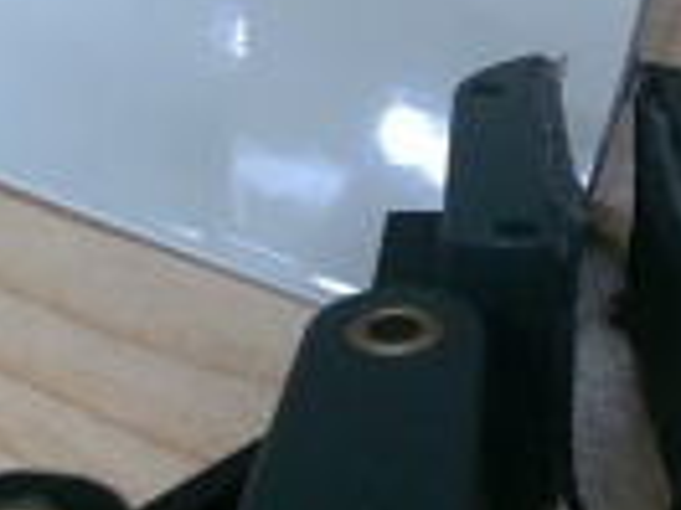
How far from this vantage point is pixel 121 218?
12.2 cm

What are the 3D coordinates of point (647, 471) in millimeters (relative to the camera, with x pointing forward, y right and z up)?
(101, 28, -20)

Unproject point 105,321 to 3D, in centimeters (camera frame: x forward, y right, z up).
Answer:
(11.8, -2.3, -0.6)

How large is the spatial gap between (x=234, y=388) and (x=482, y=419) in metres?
0.051

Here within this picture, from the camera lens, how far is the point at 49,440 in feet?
0.374

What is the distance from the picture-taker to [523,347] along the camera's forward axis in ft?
0.248

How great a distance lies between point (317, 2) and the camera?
0.130m

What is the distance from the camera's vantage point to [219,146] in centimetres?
12.4

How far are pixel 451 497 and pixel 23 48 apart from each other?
0.304 feet

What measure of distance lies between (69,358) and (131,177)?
0.020m

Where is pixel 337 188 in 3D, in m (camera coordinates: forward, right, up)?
(0.119, 0.000, 0.007)

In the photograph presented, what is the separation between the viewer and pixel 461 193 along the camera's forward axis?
0.264 ft

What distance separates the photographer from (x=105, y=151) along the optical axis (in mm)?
125

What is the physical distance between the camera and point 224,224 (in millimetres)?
120

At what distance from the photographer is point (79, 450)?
4.44 inches

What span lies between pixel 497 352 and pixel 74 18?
3.09 inches
